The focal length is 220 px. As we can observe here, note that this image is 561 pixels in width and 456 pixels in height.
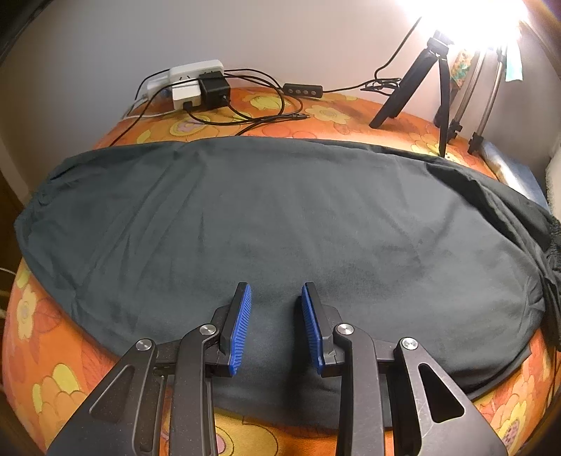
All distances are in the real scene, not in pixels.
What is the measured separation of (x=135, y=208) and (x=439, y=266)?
0.245 meters

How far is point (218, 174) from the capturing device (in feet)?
0.560

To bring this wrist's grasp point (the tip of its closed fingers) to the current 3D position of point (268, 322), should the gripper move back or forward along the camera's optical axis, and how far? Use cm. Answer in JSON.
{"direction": "back", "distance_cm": 2.4}

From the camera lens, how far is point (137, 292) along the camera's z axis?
111 millimetres

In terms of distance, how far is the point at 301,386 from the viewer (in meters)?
0.087

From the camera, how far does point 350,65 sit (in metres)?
0.290

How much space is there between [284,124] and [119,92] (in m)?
0.431

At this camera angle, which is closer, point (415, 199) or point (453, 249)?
point (453, 249)

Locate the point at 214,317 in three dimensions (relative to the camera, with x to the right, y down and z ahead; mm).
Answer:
(-28, 38, 86)

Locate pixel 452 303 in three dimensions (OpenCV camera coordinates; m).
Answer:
(0.122, 0.051, 0.106)

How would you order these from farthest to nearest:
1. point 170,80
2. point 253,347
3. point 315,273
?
point 170,80 → point 315,273 → point 253,347

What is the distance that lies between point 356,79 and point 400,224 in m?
0.324

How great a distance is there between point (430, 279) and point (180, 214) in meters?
0.186

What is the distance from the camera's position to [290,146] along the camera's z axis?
19.7 centimetres

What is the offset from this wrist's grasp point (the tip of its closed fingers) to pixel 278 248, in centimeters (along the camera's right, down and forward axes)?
(0.1, -2.4, 0.4)

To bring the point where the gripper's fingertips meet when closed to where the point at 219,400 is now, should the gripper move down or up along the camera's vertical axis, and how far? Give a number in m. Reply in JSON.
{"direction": "down", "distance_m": 0.050}

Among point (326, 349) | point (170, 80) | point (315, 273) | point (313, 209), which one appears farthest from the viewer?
point (170, 80)

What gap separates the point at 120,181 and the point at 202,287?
5.87 inches

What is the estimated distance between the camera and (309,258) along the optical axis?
0.131 m

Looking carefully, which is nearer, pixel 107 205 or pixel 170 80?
pixel 107 205

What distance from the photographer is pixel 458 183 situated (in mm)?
183

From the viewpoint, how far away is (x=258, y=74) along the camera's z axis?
0.314 meters

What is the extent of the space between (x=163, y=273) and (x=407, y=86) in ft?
1.086

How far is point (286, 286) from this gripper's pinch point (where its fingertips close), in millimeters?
12

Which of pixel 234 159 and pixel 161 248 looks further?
pixel 234 159

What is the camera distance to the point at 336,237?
0.140 m

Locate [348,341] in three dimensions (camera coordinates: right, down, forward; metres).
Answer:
(0.026, 0.041, 0.069)
